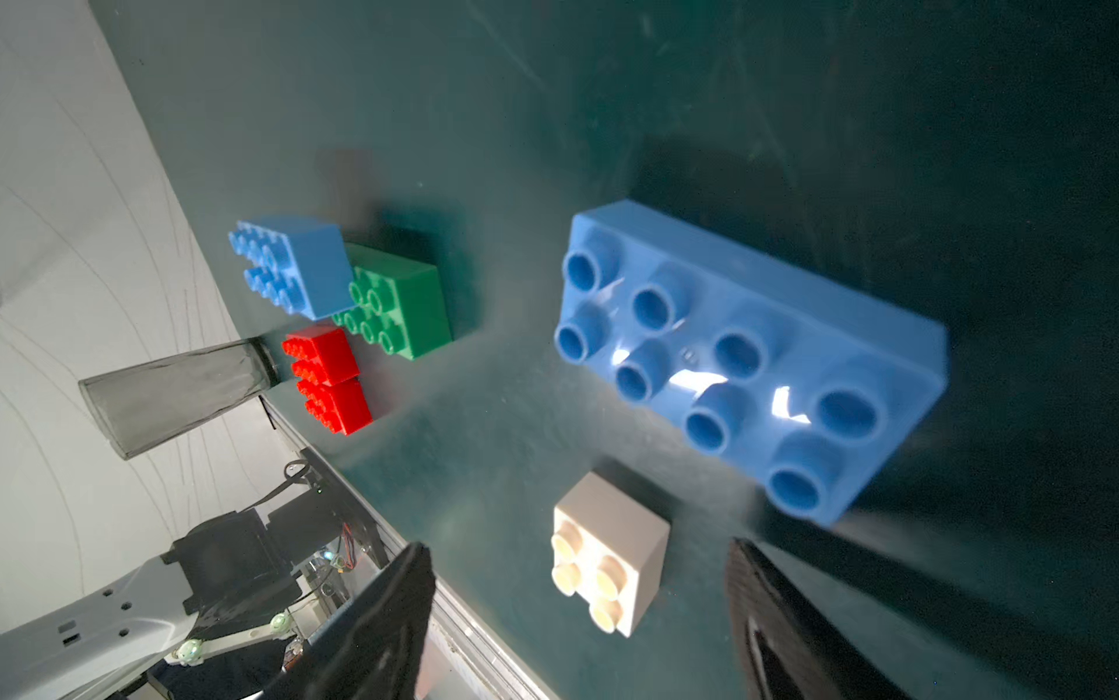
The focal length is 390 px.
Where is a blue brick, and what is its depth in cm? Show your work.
Position in the image: (794, 375)
Edges: (700, 451), (776, 259)
Apparent size = sqrt((776 - 700)**2 + (451 - 259)**2) = 206 px
Actual size ~ 3.6 cm
Depth = focal length * actual size / apparent size = 390 * 3.6 / 206 = 6.8 cm
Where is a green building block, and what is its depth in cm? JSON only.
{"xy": [398, 317], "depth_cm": 15.1}
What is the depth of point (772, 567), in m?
0.08
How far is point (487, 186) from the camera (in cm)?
12.5
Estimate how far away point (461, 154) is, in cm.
12.8
